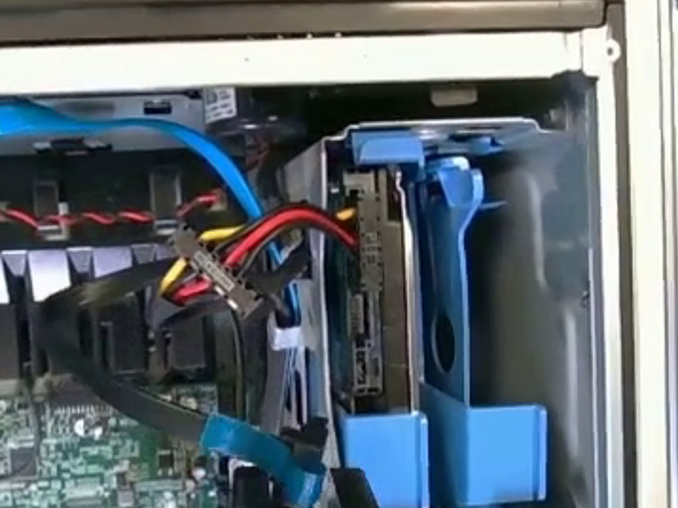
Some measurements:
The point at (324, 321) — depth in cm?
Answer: 20.5 cm
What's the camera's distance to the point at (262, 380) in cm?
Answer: 26.6 cm
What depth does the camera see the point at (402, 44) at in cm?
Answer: 18.4 cm
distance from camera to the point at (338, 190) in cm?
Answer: 20.7 cm
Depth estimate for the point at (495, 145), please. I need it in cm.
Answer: 23.1 cm
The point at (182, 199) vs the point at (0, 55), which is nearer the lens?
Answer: The point at (0, 55)
